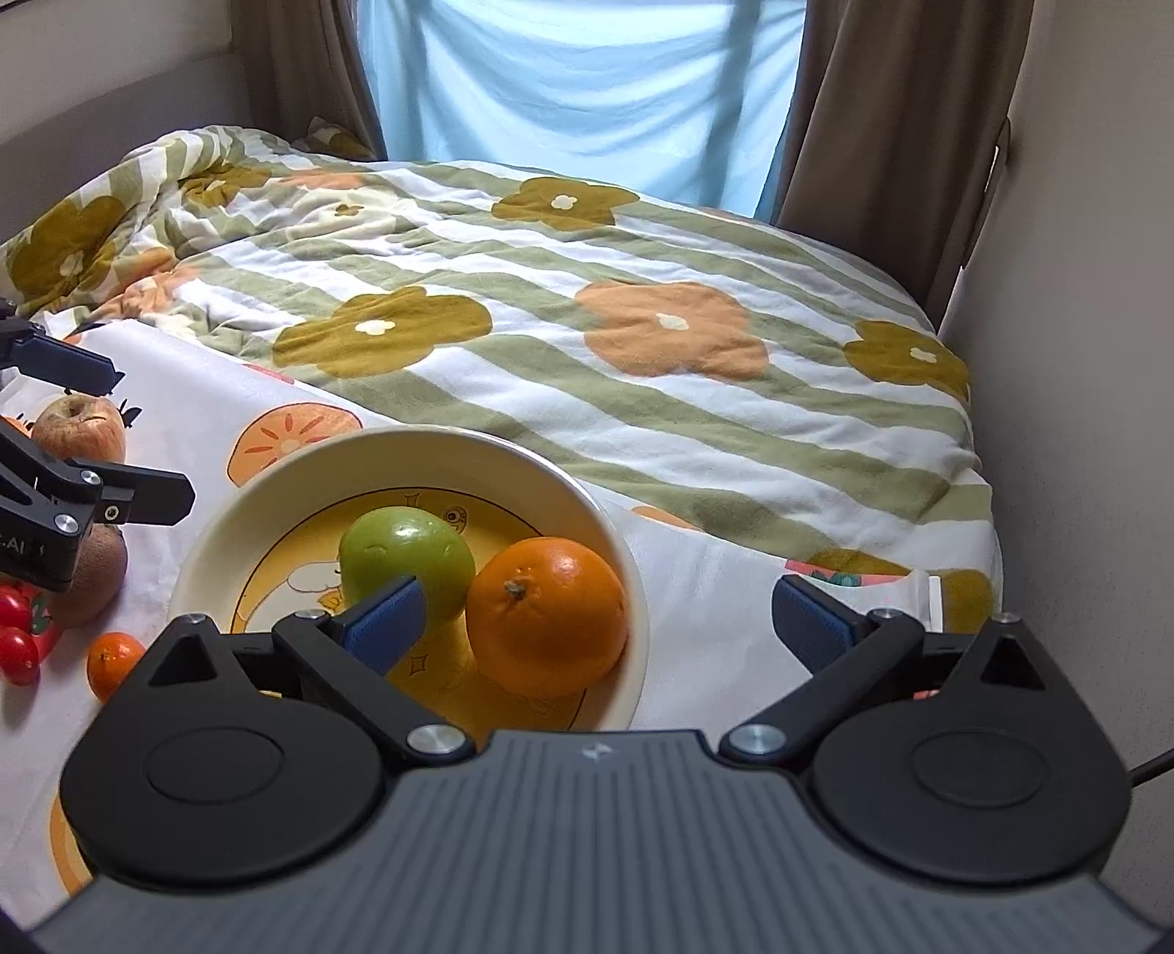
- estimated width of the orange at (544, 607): 0.06 m
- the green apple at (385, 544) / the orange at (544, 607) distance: 0.06 m
